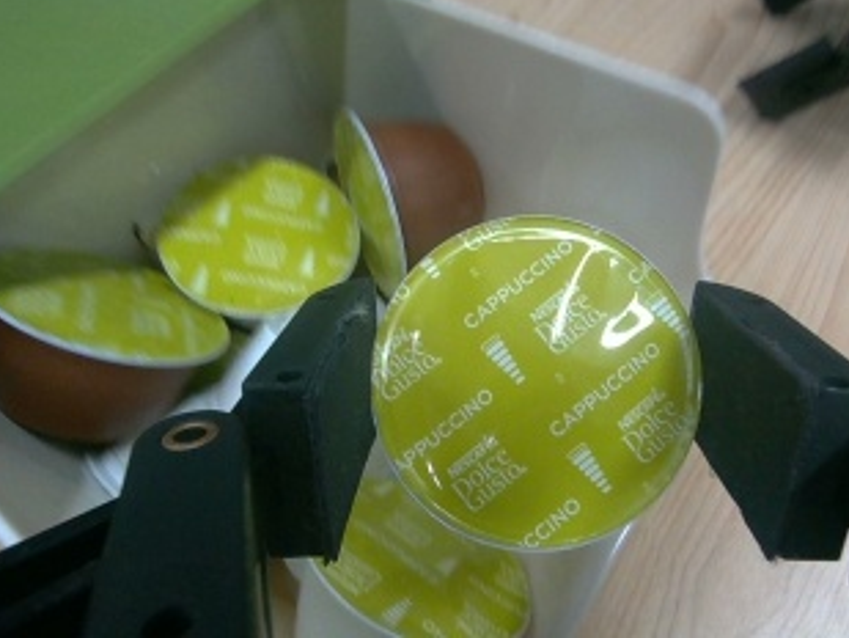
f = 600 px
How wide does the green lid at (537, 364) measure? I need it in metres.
0.049 metres
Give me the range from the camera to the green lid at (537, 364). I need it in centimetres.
8.9 centimetres
